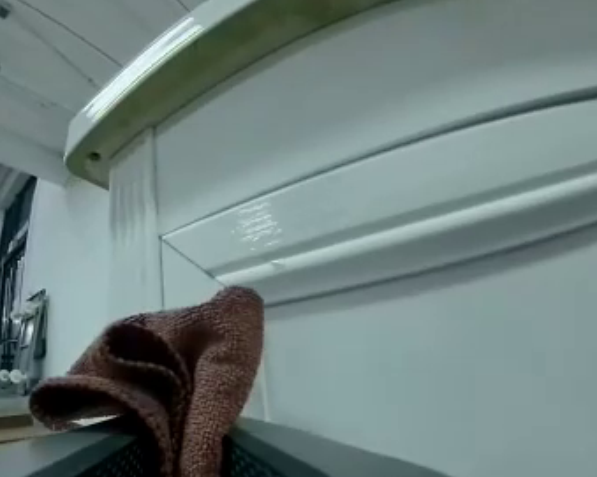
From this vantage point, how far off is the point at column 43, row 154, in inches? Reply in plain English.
The estimated depth of the point at column 43, row 154 from the camera is 79.8 inches.
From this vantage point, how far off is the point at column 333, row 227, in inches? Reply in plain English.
The estimated depth of the point at column 333, row 227 from the camera is 4.4 inches.
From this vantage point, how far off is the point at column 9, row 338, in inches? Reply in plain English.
The estimated depth of the point at column 9, row 338 from the camera is 73.5 inches.
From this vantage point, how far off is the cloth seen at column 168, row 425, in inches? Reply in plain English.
The estimated depth of the cloth seen at column 168, row 425 from the camera is 2.5 inches.
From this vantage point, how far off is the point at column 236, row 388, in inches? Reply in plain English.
The estimated depth of the point at column 236, row 388 from the camera is 3.1 inches.
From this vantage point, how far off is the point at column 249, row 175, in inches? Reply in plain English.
The estimated depth of the point at column 249, row 175 from the camera is 5.2 inches.
